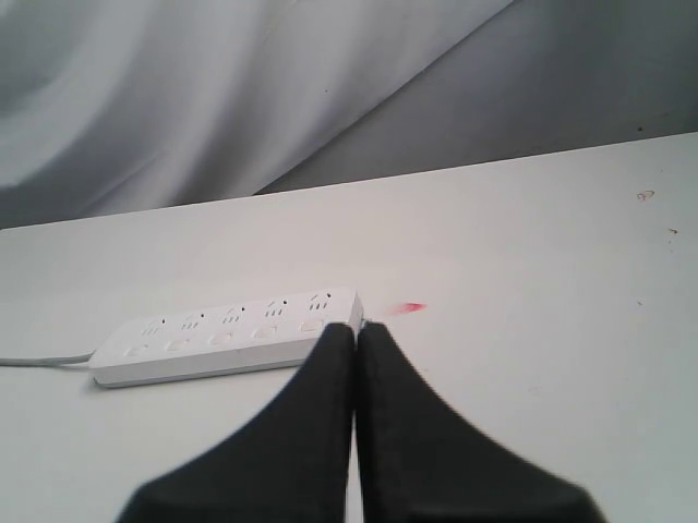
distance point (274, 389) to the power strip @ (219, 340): 67 millimeters
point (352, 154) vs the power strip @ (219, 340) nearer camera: the power strip @ (219, 340)
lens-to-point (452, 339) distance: 408 millimeters
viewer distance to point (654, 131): 779 millimeters
